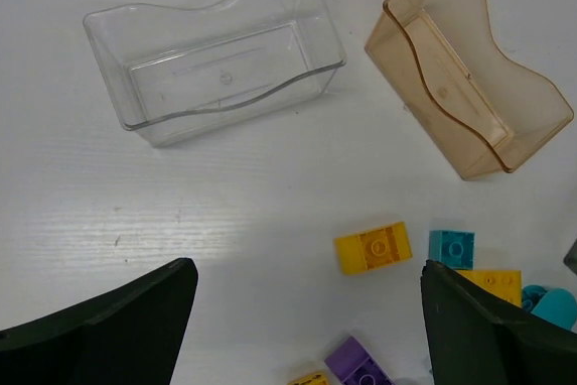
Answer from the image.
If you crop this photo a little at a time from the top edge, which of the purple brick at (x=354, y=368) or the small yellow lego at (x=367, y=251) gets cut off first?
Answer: the small yellow lego
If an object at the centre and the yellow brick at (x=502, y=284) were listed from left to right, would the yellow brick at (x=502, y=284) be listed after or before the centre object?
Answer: after
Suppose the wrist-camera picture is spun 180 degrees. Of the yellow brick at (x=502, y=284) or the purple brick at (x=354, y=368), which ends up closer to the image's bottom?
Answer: the yellow brick
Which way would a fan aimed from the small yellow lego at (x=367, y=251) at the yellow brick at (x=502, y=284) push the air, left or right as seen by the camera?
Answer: right
